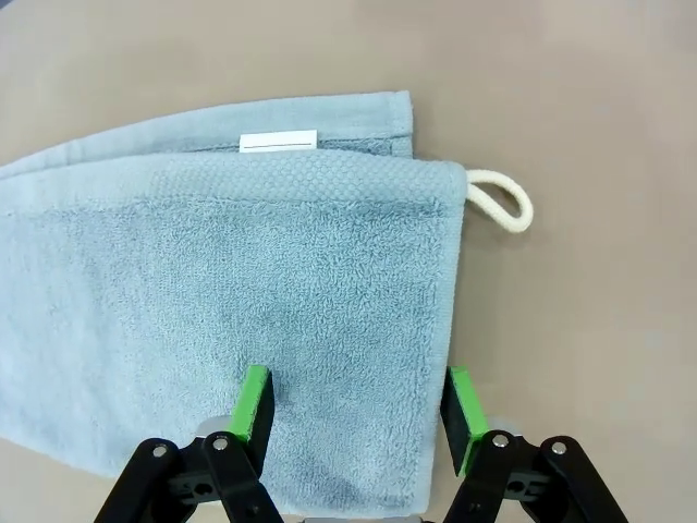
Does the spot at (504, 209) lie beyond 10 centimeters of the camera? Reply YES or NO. YES
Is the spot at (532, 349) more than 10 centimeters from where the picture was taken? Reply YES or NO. YES
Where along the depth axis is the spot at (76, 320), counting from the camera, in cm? approximately 16 centimeters
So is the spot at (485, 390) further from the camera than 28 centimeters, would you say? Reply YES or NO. NO
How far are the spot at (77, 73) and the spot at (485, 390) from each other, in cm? approximately 25 centimeters
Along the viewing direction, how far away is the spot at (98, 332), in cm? approximately 16 centimeters
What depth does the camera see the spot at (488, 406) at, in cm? approximately 16 centimeters
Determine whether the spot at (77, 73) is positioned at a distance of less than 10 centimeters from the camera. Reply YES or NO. NO
